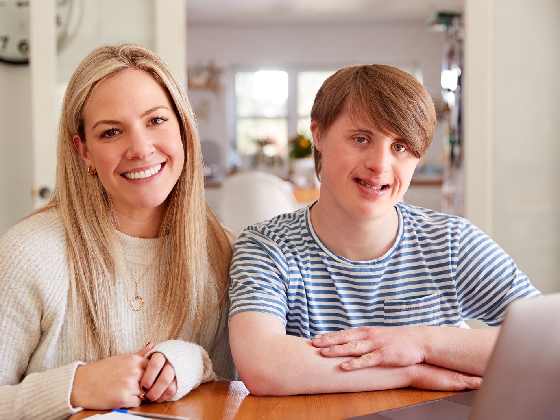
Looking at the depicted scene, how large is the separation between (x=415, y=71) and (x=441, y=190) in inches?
62.7

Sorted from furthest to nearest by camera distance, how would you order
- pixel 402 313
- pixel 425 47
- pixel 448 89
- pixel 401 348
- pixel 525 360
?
pixel 425 47
pixel 448 89
pixel 402 313
pixel 401 348
pixel 525 360

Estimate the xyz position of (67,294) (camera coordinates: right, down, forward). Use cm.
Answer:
(-40, 16, 106)

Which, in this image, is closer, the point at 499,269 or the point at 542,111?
the point at 499,269

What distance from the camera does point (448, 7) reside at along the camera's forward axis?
6.54 metres

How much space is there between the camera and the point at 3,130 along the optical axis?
2.72 meters

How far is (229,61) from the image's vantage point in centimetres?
723

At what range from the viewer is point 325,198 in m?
1.16

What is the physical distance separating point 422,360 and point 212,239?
0.53 m

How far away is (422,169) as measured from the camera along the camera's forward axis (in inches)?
280

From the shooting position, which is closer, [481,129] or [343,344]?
[343,344]

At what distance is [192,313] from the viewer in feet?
3.76

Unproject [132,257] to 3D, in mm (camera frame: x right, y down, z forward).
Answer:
(-306, 98, 1169)

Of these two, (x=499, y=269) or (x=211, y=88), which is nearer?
(x=499, y=269)

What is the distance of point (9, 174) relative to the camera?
2.74m

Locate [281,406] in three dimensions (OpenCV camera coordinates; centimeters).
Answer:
(0, 30, 87)

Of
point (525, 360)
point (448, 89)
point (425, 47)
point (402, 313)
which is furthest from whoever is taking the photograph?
point (425, 47)

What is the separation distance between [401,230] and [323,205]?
169 millimetres

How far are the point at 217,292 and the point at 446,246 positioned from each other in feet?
1.58

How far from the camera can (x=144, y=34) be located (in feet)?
8.69

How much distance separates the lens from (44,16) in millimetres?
2509

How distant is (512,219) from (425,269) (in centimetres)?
184

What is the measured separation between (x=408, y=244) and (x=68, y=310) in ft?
2.22
